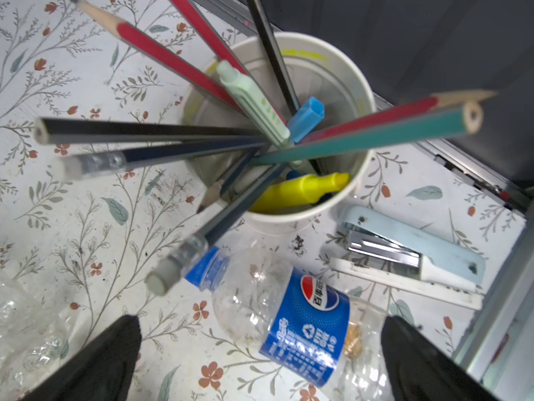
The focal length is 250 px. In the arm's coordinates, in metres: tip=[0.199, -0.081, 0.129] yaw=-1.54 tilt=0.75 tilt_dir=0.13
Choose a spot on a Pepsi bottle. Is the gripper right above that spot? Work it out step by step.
Pepsi bottle: pixel (312, 327)
Spot straight below the gripper: (267, 303)
Offset right in the image ≈ 0.027 m
Offset up in the image ≈ -0.012 m
Image right, in the arm's axes = (cos(yaw), sin(yaw)) = (cos(-1.54), sin(-1.54)) = (0.031, -1.000)
Image up, in the arm's axes = (-sin(yaw), cos(yaw)) = (1.000, 0.031)
Move = offset right × image right + offset up × image up = 0.027 × (0.031, -1.000) + (-0.012) × (1.000, 0.031) = (-0.011, -0.027) m
Goal = tip + move = (0.199, -0.081) + (-0.011, -0.027) = (0.188, -0.108) m
Distance to move = √((-0.011)² + (-0.027)²) = 0.029 m
Lined up (within 0.02 m)? 0.029 ≥ 0.02, so no
